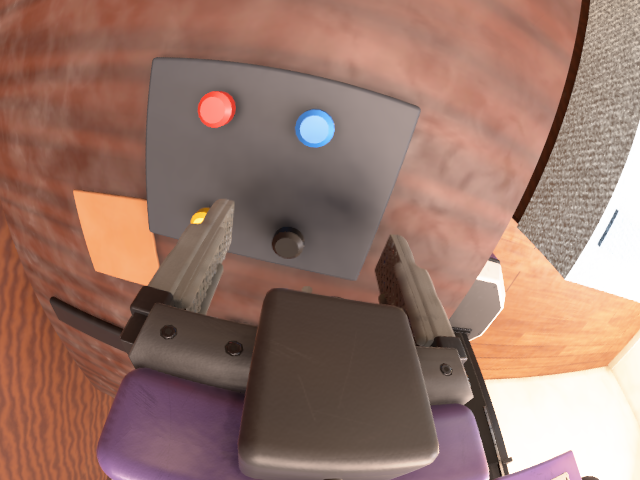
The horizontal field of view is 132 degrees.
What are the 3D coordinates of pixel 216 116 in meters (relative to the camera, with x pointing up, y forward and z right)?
(0.070, 0.141, -0.059)

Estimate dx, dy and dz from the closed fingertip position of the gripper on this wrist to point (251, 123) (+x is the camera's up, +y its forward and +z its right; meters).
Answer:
(0.071, 0.001, -0.036)

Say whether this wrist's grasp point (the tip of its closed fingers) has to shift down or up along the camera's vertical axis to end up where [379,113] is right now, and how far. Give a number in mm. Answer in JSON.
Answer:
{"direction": "up", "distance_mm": 74}

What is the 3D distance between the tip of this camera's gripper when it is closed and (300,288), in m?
0.093

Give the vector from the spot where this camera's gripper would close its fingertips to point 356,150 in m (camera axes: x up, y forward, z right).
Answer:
(0.054, 0.008, 0.029)

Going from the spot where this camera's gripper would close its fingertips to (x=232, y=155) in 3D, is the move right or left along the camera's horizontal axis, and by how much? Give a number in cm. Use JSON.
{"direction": "left", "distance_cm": 5.1}

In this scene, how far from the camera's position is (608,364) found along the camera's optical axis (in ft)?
6.231

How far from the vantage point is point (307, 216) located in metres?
0.191

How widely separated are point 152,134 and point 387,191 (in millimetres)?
168

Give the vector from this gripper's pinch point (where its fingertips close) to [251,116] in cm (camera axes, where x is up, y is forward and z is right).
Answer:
(7.5, -0.2, -3.6)

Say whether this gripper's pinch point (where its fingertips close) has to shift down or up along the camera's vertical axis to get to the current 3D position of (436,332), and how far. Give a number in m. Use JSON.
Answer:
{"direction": "down", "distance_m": 0.037}

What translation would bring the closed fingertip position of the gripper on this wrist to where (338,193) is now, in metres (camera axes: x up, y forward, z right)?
(0.029, 0.023, 0.018)

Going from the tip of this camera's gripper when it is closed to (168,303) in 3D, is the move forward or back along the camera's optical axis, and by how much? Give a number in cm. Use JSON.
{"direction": "back", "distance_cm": 7.9}

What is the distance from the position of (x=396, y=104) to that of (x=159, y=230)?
0.654 ft

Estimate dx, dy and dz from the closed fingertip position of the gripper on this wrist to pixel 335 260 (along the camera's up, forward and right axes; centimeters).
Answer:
(-1.7, 5.2, 1.8)

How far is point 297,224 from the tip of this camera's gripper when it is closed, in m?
0.039

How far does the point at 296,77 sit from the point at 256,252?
128 mm

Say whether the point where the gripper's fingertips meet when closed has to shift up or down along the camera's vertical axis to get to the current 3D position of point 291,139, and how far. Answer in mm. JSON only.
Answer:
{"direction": "up", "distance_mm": 61}

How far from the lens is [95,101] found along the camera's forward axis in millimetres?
153

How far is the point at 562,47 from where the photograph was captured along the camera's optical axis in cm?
11.5
